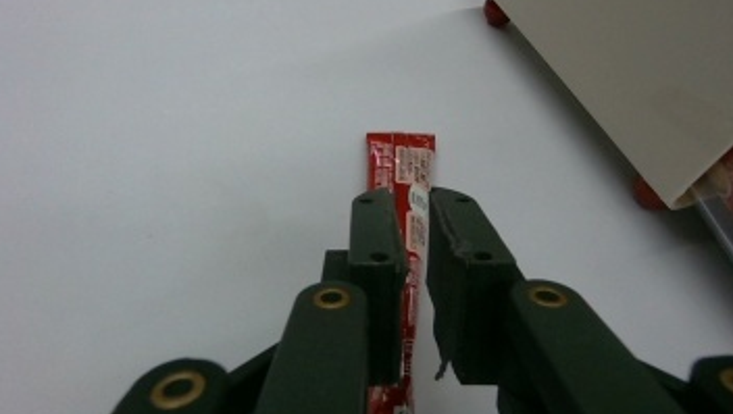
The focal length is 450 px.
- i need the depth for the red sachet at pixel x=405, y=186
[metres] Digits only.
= 0.151
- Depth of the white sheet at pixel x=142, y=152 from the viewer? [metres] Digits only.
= 0.168
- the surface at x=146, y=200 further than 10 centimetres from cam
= Yes
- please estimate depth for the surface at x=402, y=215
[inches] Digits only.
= 5.3
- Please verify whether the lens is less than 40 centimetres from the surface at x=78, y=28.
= Yes
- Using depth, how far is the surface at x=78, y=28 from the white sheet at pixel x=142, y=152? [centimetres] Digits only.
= 9.1
